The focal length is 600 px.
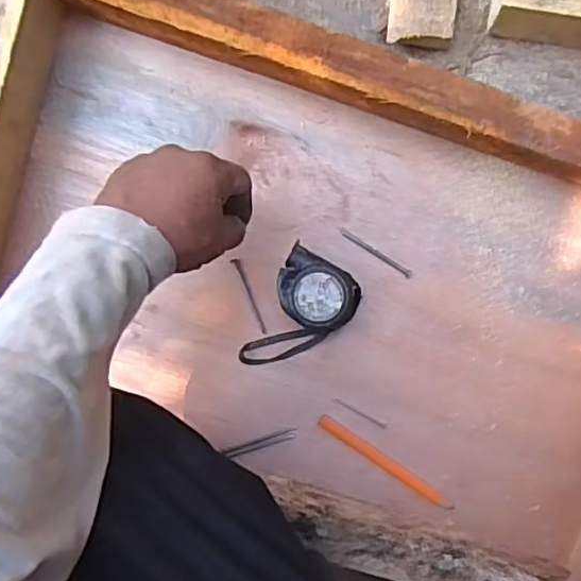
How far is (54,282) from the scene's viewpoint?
342 mm

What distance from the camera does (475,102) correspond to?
46.1cm

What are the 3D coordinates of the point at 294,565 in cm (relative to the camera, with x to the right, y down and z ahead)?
(0.4, 16.1, 34.0)

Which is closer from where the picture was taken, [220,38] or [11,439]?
[11,439]

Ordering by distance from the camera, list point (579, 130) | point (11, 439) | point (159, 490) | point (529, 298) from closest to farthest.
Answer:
point (11, 439) → point (159, 490) → point (579, 130) → point (529, 298)

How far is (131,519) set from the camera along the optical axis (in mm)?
333

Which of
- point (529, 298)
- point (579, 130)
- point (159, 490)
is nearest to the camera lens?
point (159, 490)

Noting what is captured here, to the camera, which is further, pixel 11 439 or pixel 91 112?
pixel 91 112

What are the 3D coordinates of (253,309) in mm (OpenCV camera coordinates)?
(-30, 19, 544)

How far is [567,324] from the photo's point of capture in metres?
0.515

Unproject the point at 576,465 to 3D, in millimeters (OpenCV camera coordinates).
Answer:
(269, 165, 523)

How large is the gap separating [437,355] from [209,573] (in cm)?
28.7

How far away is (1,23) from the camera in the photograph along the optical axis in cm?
49.6

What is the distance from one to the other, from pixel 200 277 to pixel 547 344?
12.48 inches

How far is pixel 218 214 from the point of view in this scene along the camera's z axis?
41.5 centimetres

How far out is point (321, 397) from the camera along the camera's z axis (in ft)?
1.781

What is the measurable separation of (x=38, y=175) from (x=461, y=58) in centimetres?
39.4

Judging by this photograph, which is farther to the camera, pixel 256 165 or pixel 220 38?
pixel 256 165

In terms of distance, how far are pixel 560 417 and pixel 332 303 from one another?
9.47 inches

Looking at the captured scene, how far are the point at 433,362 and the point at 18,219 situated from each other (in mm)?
381

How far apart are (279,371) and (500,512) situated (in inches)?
9.58

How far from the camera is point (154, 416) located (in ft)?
1.328

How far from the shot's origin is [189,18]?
48.5 cm
